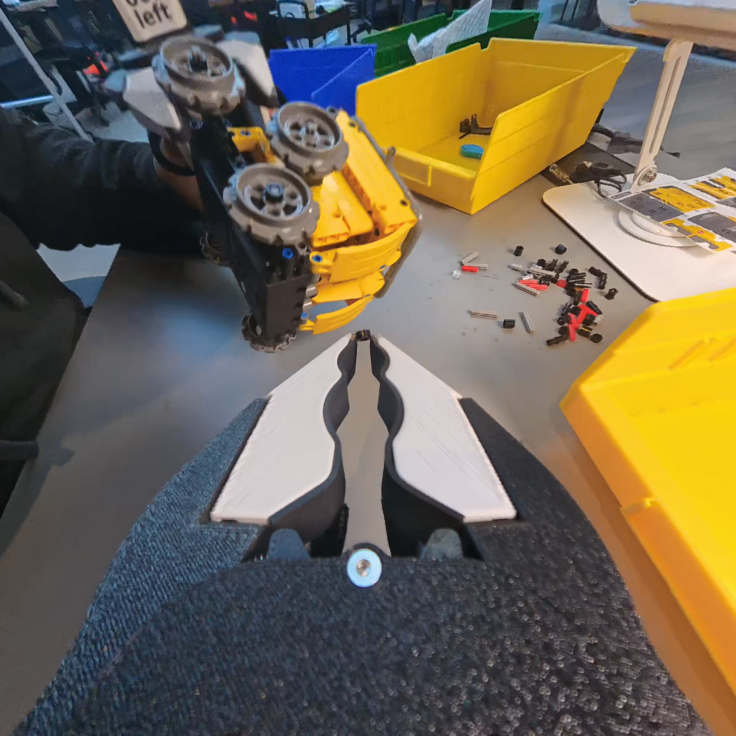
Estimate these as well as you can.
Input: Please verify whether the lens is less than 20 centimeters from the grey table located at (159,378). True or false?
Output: False
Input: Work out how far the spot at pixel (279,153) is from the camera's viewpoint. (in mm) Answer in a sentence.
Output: The distance from the camera to the spot at pixel (279,153) is 140 millimeters.
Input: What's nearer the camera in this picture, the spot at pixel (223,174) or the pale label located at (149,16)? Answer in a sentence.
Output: In this photo, of the spot at pixel (223,174) and the pale label located at (149,16), the one closer to the camera is the spot at pixel (223,174).
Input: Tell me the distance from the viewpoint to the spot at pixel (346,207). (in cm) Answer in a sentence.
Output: The distance from the camera to the spot at pixel (346,207) is 17.3 centimeters.
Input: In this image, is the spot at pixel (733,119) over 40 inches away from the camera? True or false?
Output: True
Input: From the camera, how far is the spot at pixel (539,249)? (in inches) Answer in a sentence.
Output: The distance between the lens and the spot at pixel (539,249) is 13.0 inches.
